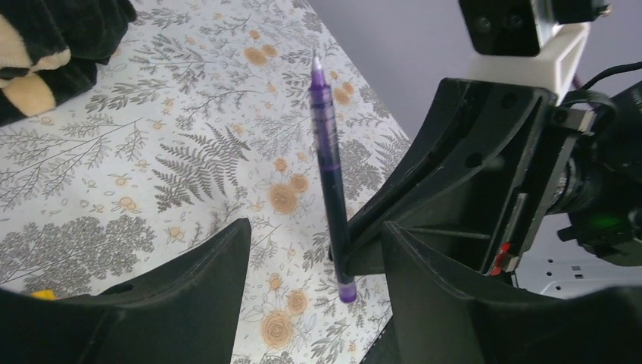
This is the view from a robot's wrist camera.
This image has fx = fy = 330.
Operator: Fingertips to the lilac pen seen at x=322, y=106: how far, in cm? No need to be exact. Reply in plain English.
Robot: The lilac pen seen at x=322, y=106 sits 5 cm from the gripper's fingertips.
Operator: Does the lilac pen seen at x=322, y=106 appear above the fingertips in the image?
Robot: Yes.
